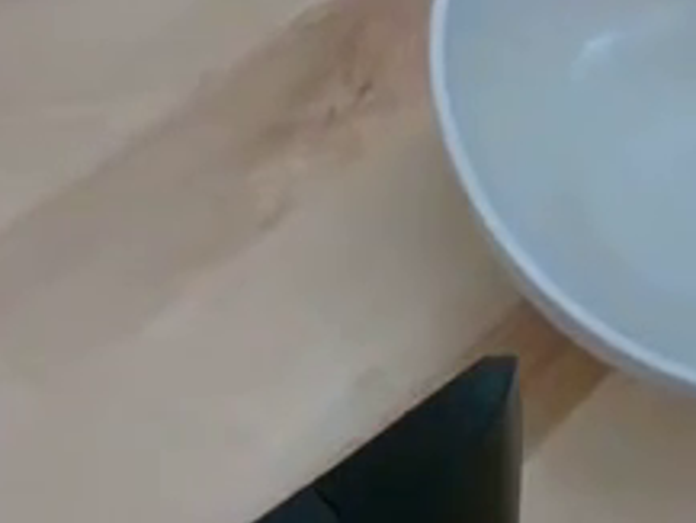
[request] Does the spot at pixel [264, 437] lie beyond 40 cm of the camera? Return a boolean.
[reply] False
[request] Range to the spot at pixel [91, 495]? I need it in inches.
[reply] 10.2 in
